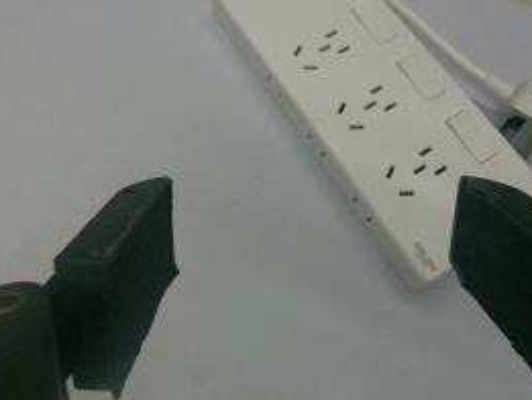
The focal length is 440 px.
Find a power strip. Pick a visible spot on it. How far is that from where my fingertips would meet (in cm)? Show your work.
Where the fingertips would meet: pixel (307, 204), depth ≈ 11.2 cm
Power strip: pixel (392, 125), depth ≈ 23.9 cm
Forward = object depth − fingertip depth = 23.9 − 11.2 = 12.7 cm
Right of the fingertips ≈ 5.6 cm
Down from the fingertips ≈ -3.5 cm
Total distance = √(forward² + right² + down²) = √(12.7² + 5.6² + (-3.5)²) = 14.3 cm
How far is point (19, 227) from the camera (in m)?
0.24
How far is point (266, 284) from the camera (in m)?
0.23
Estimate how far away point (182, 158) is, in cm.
25.7
